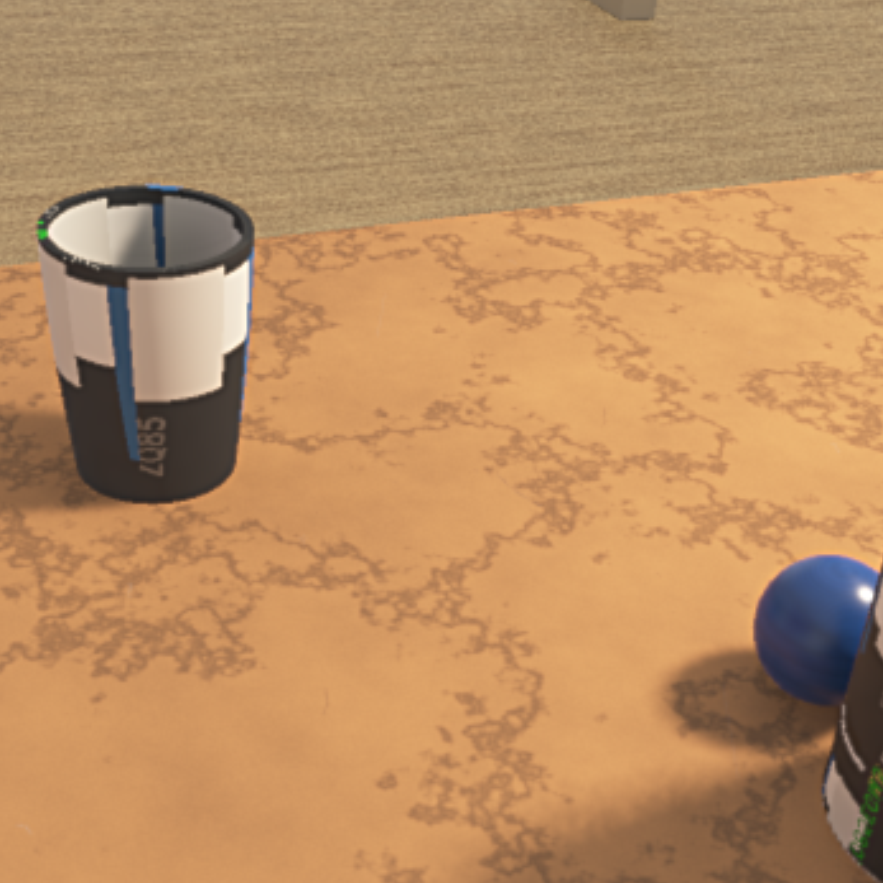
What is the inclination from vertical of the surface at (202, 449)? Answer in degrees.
6
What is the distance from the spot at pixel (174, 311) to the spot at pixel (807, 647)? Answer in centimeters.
20.6
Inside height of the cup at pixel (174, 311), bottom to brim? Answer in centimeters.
7.7
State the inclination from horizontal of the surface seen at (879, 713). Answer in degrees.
90
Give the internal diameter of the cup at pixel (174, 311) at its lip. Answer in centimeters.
5.8
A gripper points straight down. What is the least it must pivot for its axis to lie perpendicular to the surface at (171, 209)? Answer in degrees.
89
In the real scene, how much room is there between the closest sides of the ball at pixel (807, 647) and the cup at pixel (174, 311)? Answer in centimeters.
17.8
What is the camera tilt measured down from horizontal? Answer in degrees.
32
